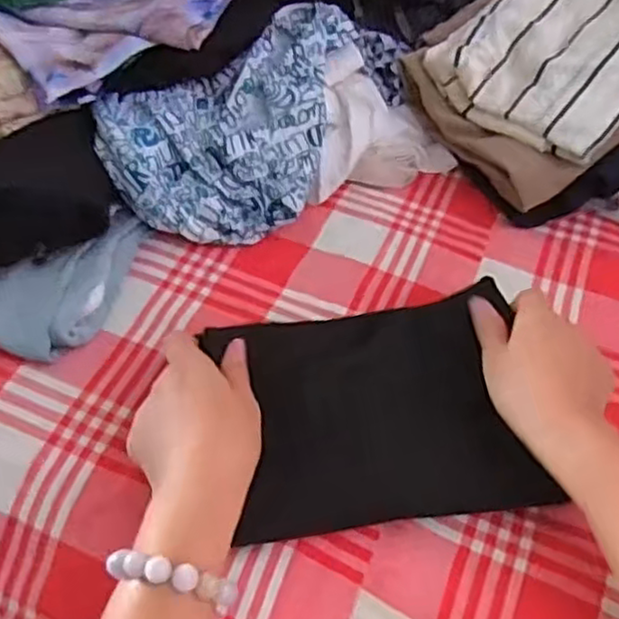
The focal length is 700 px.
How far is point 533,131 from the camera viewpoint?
2.003 ft

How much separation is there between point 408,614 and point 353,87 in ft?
1.524

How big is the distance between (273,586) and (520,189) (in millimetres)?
382

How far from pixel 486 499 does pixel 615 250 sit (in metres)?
0.283

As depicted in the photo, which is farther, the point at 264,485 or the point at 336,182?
the point at 336,182

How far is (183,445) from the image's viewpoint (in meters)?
0.408

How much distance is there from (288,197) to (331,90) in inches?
4.75

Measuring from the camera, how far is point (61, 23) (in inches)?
24.19

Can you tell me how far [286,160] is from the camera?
607 mm

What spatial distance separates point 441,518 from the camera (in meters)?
0.437

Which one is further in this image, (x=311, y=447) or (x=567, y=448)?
(x=311, y=447)

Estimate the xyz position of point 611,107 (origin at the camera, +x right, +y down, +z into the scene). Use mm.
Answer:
(260, -173, 599)

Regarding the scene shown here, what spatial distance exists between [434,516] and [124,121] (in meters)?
0.402

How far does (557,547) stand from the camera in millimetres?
423

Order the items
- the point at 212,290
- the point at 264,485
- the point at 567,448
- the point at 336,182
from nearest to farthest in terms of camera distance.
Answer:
the point at 567,448
the point at 264,485
the point at 212,290
the point at 336,182

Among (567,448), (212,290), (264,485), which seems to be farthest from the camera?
(212,290)

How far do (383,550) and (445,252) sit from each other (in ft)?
0.911

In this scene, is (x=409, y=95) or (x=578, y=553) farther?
(x=409, y=95)

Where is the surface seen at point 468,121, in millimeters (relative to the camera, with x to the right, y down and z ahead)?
(147, -173, 643)

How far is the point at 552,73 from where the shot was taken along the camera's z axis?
61.9 cm

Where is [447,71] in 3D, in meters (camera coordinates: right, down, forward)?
(0.125, -0.217, 0.638)

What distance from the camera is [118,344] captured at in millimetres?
531

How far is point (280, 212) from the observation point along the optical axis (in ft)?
1.953
